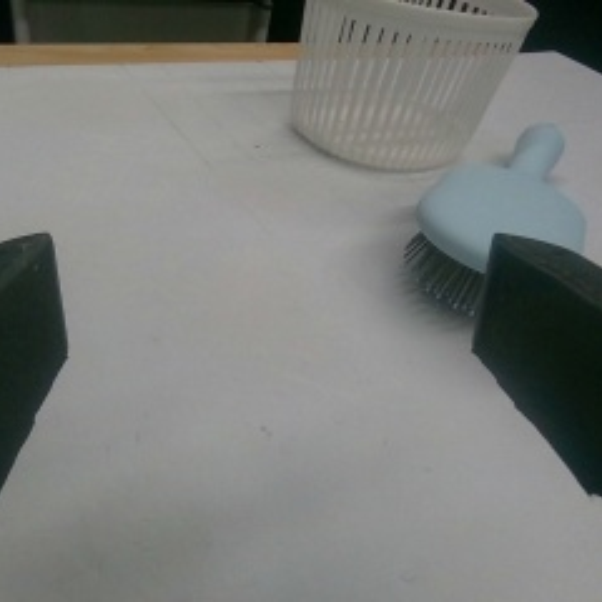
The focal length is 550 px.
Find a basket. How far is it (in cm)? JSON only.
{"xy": [405, 58], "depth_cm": 29.0}
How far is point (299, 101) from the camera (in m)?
0.343
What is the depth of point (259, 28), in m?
1.761
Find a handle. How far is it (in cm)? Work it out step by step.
Position in the image: (540, 144)
Endpoints: (517, 141), (557, 155)
Apparent size = sqrt((557 - 517)**2 + (155 - 141)**2) = 42 px
Physical size ~ 2.6 cm
Distance from the camera = focal length * physical size / apparent size = 550 * 2.6 / 42 = 34.0 cm
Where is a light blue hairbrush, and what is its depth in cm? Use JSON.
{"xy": [485, 201], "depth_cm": 24.5}
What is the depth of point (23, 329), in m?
0.085
